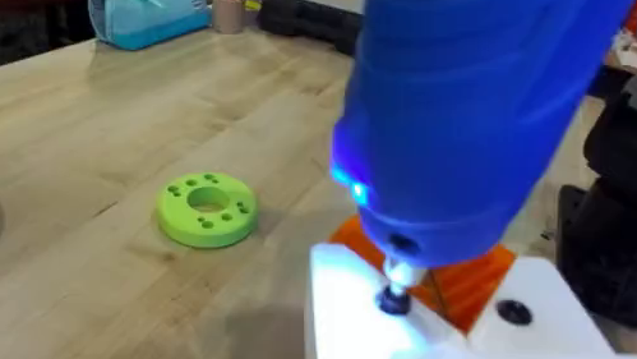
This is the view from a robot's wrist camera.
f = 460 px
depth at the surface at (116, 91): 59.3cm
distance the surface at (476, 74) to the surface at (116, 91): 59.8cm
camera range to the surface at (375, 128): 9.2cm
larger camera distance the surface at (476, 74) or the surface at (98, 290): the surface at (98, 290)
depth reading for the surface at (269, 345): 32.4cm
